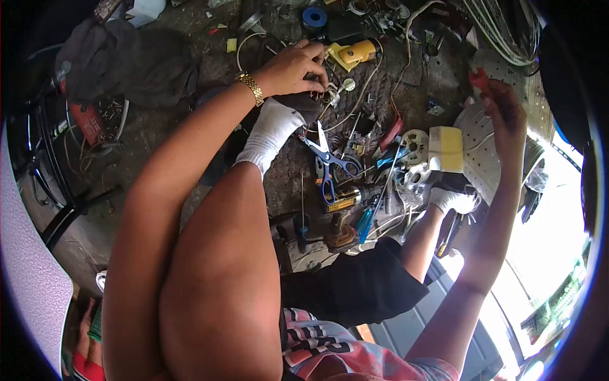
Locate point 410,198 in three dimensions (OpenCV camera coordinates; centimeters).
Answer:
(40.7, 2.6, 62.1)

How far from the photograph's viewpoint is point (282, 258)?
58.3 cm

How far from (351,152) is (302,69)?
0.300 metres

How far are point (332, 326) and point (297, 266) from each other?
51.5cm

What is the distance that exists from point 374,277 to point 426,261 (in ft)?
0.591

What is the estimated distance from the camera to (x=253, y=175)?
1.006 ft

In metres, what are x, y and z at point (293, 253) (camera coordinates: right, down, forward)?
(-0.015, 0.240, 0.729)

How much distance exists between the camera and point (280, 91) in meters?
0.281

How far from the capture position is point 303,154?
0.499m

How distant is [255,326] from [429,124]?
671mm

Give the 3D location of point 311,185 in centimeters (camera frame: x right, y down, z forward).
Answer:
(4.1, -1.6, 57.8)

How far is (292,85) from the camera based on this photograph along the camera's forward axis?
0.282 m

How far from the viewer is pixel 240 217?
188 millimetres

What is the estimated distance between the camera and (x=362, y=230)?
0.675 m

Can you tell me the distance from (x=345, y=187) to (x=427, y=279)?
59.2cm

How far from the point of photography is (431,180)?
62.9 cm

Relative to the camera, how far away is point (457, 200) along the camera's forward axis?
0.542 metres

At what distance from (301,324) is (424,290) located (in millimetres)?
328
